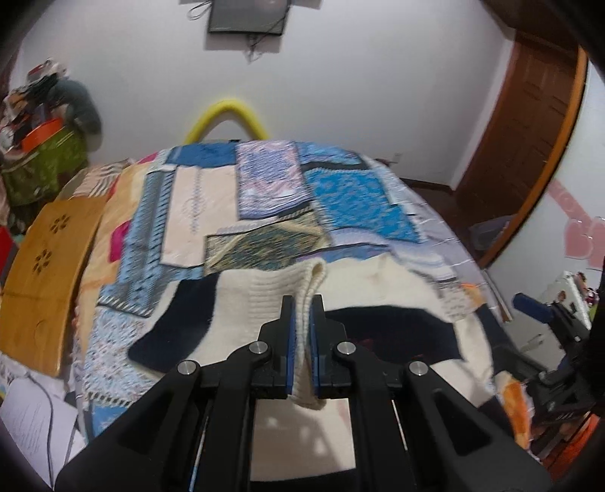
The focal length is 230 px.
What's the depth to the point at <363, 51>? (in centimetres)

Approximately 101.9 cm.

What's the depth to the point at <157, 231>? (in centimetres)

Approximately 41.4 cm.

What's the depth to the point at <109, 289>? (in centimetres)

Approximately 27.4 cm.

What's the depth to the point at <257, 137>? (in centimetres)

Approximately 130.8 cm.

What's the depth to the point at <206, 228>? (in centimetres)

Approximately 47.9 cm.

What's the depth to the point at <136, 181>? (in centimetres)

Approximately 47.7 cm.

